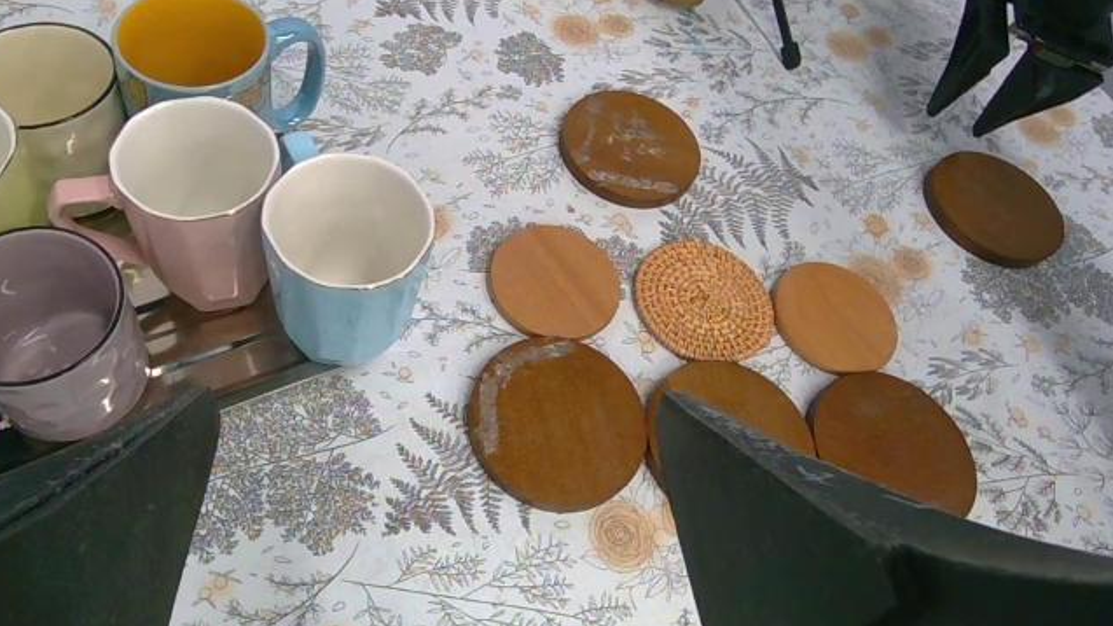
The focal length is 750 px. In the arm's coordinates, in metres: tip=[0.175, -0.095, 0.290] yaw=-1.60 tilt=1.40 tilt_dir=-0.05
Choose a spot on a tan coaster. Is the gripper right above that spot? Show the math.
Tan coaster: at (701, 298)
Going straight down, the gripper lands at: (366, 620)
Offset right in the picture ≈ 0.218 m
Offset up in the picture ≈ 0.211 m
Picture right, in the arm's axes = (cos(yaw), sin(yaw)) = (cos(-1.60), sin(-1.60)) = (-0.029, -1.000)
Picture up, in the arm's axes = (-sin(yaw), cos(yaw)) = (1.000, -0.029)
Move = offset right × picture right + offset up × picture up = 0.218 × (-0.029, -1.000) + 0.211 × (1.000, -0.029) = (0.205, -0.224) m
New position = tip + move = (0.175, -0.095) + (0.205, -0.224) = (0.380, -0.319) m
Distance to move = √(0.205² + (-0.224)²) = 0.304 m
Lined up (within 0.02 m)? 0.304 ≥ 0.02, so no
